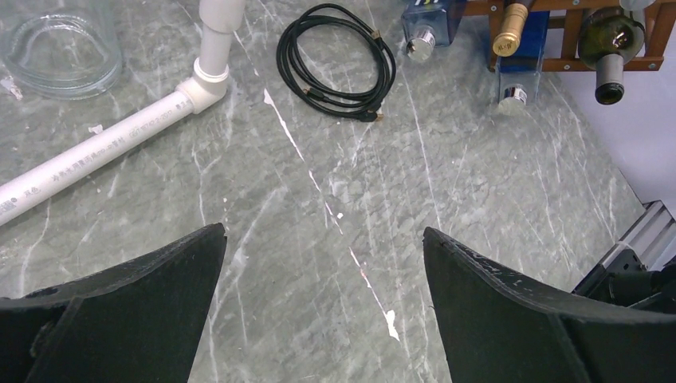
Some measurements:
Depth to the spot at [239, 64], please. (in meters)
0.412
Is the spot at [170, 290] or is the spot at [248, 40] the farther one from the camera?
spot at [248, 40]
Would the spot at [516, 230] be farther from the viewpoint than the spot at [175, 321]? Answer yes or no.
Yes.
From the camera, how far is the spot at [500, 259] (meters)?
0.472
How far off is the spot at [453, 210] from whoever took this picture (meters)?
0.467
